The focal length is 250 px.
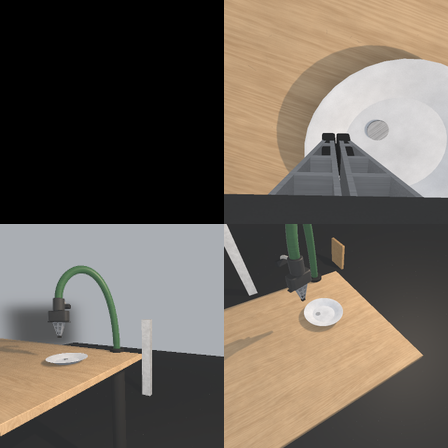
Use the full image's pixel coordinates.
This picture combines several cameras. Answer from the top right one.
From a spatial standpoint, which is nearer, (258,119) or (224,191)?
(258,119)

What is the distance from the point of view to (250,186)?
329 mm

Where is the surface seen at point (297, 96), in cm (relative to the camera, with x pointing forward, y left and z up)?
(28.6, 4.4, 1.8)

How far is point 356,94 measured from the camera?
0.273 m

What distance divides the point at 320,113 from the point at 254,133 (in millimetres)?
90

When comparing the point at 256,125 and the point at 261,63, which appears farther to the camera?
the point at 256,125

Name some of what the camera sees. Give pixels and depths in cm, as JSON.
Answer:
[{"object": "coin", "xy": [377, 130], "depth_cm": 29.6}, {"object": "plate", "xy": [414, 120], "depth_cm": 29.5}]

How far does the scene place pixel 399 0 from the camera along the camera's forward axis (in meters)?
0.253

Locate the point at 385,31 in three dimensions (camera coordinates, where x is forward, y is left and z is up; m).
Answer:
(0.263, -0.051, 0.083)

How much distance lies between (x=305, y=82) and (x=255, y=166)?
0.128m

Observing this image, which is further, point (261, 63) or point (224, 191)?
point (224, 191)

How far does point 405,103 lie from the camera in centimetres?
28.7

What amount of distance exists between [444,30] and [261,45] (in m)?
0.191

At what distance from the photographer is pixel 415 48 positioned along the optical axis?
27.0 centimetres

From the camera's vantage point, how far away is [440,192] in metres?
0.320

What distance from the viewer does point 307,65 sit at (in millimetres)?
274

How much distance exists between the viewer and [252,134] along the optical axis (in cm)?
30.2

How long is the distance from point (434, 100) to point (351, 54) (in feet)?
0.341
